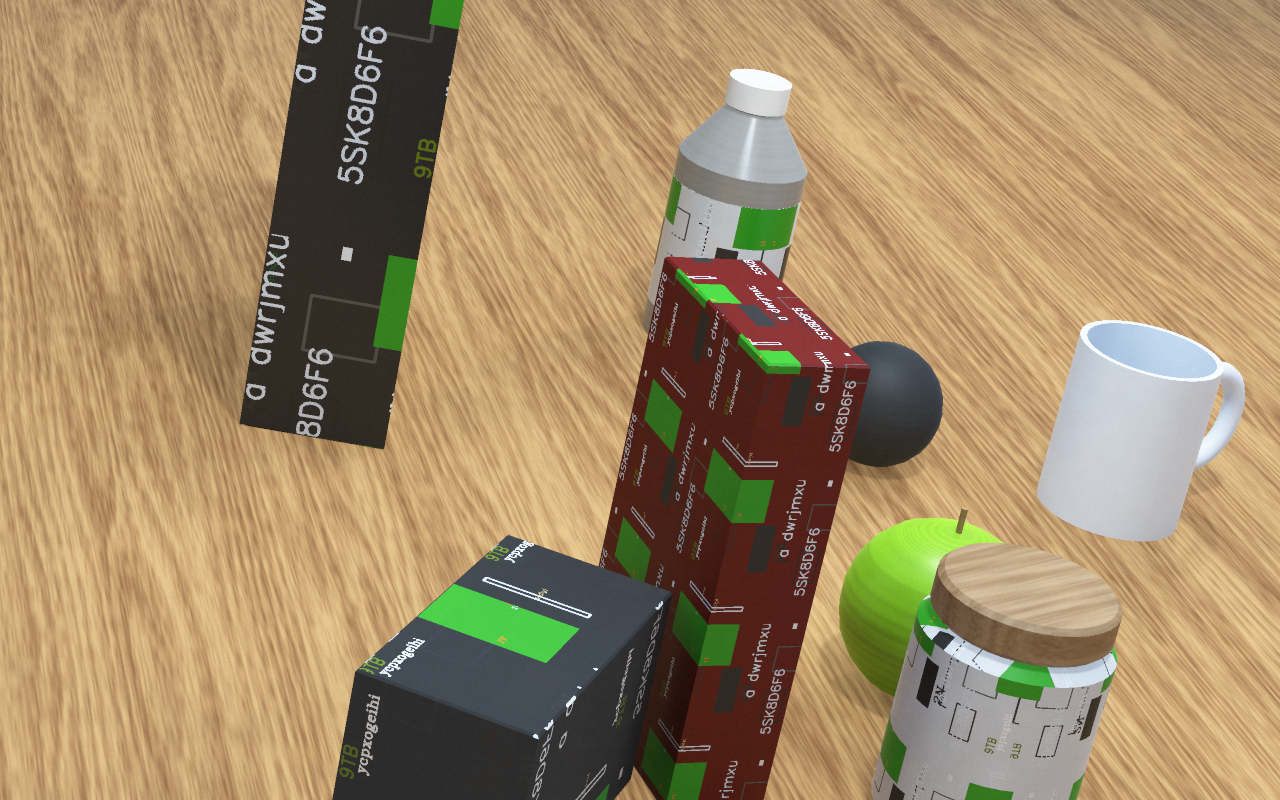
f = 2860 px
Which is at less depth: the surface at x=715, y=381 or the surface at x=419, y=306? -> The surface at x=715, y=381.
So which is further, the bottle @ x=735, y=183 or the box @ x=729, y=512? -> The bottle.
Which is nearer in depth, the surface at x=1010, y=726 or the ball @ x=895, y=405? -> The surface at x=1010, y=726.
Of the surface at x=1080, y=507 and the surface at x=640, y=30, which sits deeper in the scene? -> The surface at x=640, y=30.
